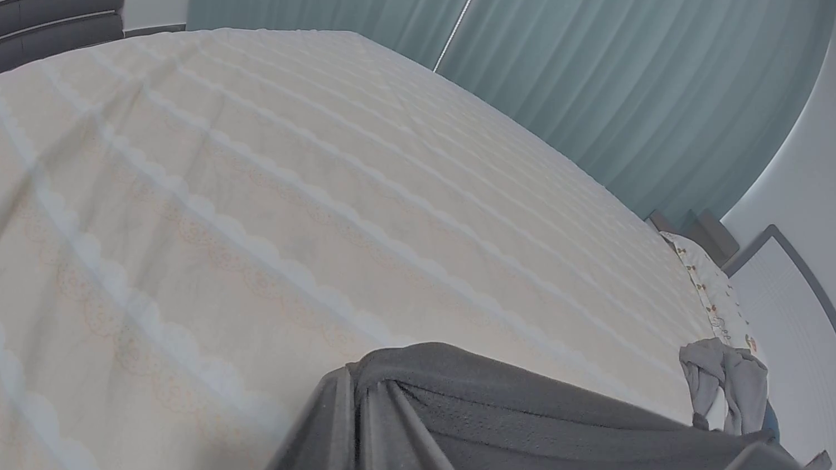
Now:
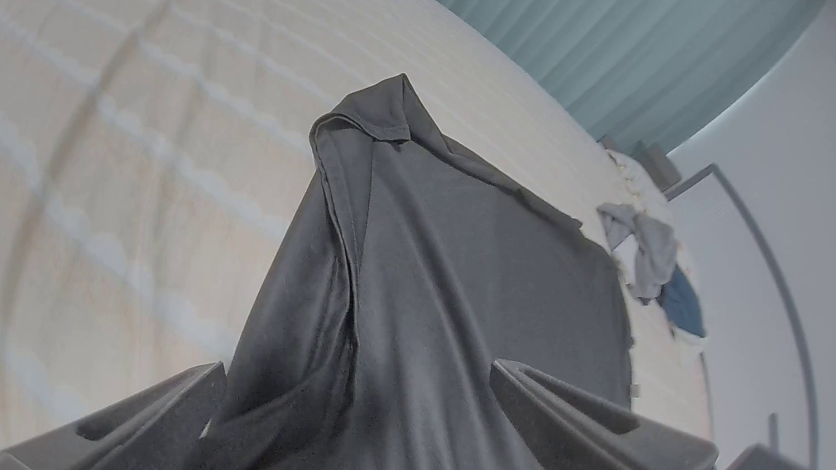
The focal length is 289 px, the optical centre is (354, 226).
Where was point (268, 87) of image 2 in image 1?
[133, 407]
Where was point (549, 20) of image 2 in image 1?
[583, 93]
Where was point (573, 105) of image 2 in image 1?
[615, 181]
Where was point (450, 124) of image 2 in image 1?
[509, 350]
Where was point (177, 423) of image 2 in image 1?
on the gripper
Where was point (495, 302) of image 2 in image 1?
out of view
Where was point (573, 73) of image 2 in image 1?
[613, 148]
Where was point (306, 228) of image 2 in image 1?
out of view
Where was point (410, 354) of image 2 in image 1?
out of view
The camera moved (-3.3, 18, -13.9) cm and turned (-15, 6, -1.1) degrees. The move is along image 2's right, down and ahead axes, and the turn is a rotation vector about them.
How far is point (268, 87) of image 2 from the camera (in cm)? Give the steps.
Match in image 1: (133, 407)
Lens distortion: too large to triangulate
Depth by eye ≈ 24.3 cm
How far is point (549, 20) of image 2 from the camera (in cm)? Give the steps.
Match in image 1: (583, 93)
Lens distortion: too large to triangulate
Depth by eye ≈ 101.1 cm
